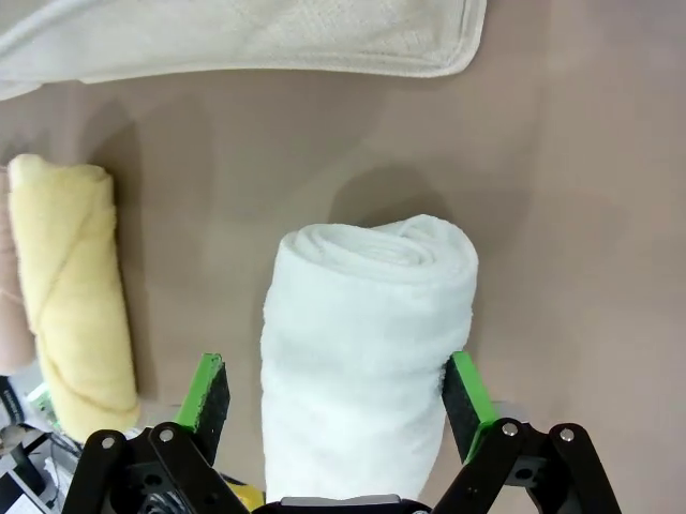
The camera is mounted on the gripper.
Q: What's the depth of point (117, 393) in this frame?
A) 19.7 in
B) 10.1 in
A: B
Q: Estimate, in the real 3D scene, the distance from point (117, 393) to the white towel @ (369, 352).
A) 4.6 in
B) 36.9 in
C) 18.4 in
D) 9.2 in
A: D
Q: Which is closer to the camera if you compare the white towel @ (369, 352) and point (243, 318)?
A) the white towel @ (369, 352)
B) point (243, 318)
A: A
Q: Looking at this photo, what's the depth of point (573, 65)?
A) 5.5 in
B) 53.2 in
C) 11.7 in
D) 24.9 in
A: A
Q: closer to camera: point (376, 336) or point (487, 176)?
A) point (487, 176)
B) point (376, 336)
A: B
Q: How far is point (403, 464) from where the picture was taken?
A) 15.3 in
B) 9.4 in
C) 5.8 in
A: C
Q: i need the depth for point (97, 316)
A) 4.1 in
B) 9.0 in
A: B
